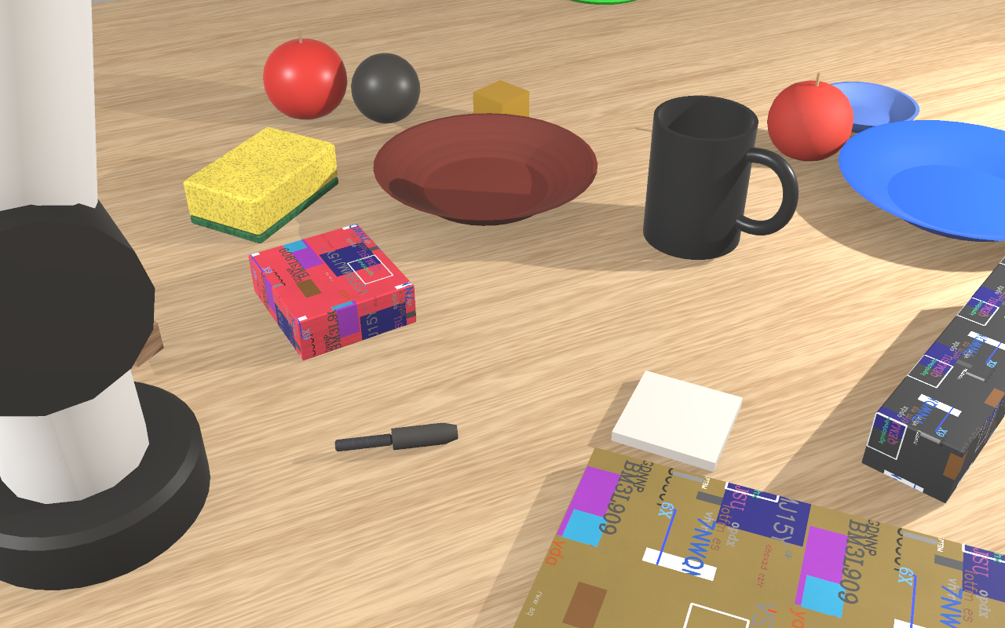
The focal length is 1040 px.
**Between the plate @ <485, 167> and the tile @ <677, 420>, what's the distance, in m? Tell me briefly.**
Straight-line distance, the plate @ <485, 167> to the tile @ <677, 420>: 0.309m.

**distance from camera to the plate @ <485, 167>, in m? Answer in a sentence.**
In this image, the depth of the plate @ <485, 167> is roughly 0.794m.

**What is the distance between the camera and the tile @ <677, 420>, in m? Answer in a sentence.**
The depth of the tile @ <677, 420> is 0.560m.

